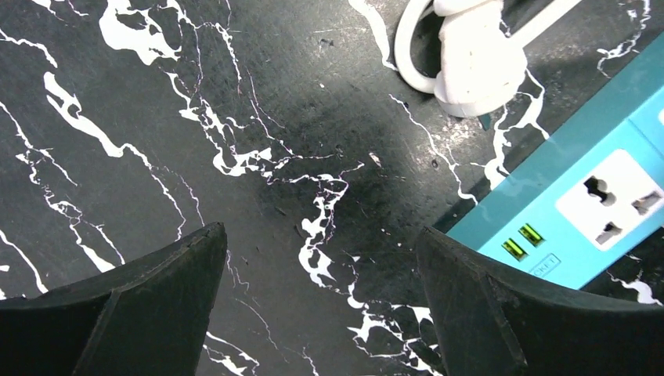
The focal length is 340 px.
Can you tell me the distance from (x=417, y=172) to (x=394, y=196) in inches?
0.67

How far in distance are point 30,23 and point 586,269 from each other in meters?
0.284

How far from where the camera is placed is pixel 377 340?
0.665 feet

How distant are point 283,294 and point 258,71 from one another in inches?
4.82

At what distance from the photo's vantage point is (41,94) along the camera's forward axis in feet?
0.559

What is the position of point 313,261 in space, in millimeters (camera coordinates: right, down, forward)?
(-7, 39, 190)

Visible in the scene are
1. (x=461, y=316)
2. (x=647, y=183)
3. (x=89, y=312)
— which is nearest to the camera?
(x=89, y=312)

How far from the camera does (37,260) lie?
199 mm

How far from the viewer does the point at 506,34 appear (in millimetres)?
151

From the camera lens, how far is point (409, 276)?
189 millimetres

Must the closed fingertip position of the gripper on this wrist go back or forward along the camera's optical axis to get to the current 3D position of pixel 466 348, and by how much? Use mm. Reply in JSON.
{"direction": "back", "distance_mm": 51}

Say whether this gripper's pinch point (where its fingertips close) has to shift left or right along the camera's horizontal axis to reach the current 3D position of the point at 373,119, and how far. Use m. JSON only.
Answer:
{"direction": "right", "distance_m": 0.026}

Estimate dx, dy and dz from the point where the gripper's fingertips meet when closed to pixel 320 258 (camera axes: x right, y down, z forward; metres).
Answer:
(-0.001, 0.020, 0.040)

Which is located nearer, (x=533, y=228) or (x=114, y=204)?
(x=533, y=228)

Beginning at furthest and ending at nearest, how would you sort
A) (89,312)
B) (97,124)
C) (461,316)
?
(97,124)
(461,316)
(89,312)

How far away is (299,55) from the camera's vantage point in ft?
0.524

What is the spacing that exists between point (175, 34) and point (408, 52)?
10.9 cm

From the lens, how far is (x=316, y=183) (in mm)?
177

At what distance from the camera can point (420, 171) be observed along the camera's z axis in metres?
0.172

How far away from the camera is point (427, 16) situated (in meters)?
0.152

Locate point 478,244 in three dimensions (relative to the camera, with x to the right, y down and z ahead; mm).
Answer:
(69, 24, 153)

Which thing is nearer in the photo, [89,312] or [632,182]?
[89,312]

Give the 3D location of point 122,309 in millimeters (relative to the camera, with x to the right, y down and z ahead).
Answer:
(-45, 26, 74)

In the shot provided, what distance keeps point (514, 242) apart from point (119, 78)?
0.203m

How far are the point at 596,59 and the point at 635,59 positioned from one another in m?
0.016

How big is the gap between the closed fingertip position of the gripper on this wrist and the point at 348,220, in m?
0.035

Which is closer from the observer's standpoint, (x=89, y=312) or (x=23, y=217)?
(x=89, y=312)
